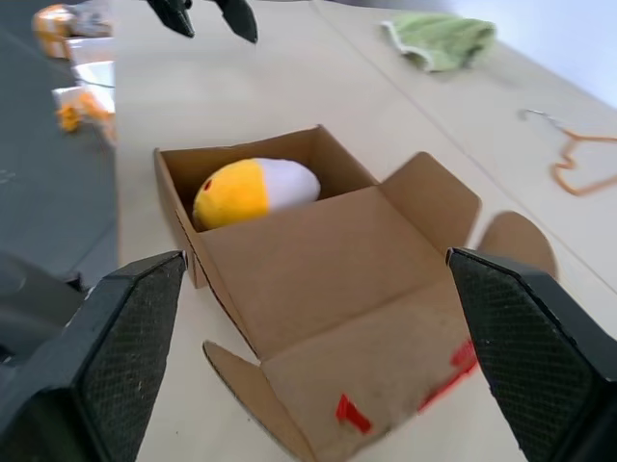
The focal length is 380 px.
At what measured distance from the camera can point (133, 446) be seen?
2.73 inches

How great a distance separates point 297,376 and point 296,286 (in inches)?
2.30

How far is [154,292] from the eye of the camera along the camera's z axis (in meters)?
0.08

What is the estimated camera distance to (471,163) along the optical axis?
456 millimetres

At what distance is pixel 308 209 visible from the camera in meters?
0.27

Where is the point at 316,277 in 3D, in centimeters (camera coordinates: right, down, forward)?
(0.9, 3.2, 24.0)

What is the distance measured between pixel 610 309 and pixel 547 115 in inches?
14.78

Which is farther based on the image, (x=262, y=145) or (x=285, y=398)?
(x=262, y=145)

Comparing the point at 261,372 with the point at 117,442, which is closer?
the point at 117,442

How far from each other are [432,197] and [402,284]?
0.07 meters

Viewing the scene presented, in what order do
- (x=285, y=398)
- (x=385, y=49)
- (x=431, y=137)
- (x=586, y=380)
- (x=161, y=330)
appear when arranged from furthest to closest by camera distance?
(x=385, y=49), (x=431, y=137), (x=285, y=398), (x=161, y=330), (x=586, y=380)

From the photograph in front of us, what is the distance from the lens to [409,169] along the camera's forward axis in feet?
0.92

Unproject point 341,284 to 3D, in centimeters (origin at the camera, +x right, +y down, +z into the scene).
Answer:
(2.5, 3.6, 24.0)

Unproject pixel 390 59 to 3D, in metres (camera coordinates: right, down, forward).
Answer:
(0.150, -0.286, 0.647)

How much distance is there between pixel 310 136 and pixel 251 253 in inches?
5.68

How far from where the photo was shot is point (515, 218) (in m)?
0.24

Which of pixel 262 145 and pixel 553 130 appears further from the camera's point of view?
pixel 553 130

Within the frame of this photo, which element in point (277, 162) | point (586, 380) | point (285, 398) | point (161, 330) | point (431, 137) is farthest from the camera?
point (431, 137)

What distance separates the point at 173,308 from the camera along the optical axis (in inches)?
3.72

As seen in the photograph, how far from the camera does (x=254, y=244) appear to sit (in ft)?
0.80

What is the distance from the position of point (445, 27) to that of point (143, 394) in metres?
0.76

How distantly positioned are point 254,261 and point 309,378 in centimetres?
8.0

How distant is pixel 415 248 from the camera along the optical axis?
0.27m
